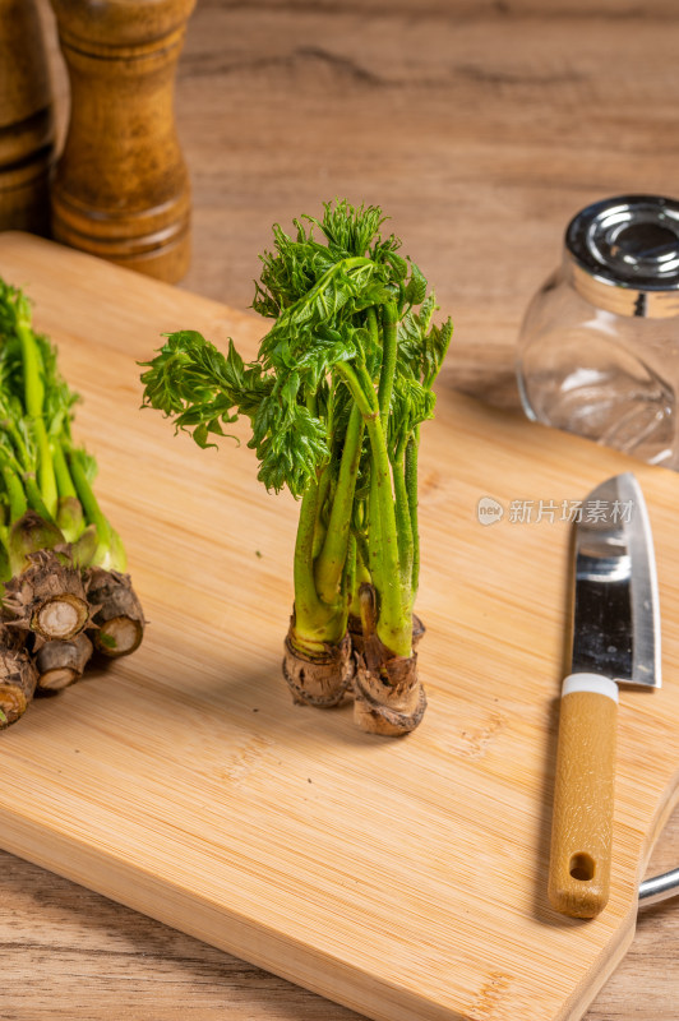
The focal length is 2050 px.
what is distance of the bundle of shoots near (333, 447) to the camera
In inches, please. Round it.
Approx. 28 inches
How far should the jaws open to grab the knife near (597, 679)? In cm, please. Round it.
Approx. 4 centimetres
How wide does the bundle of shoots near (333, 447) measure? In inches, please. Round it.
Approx. 4 inches
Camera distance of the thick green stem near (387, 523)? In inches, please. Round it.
Approx. 28 inches
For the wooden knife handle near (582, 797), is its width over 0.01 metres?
Yes
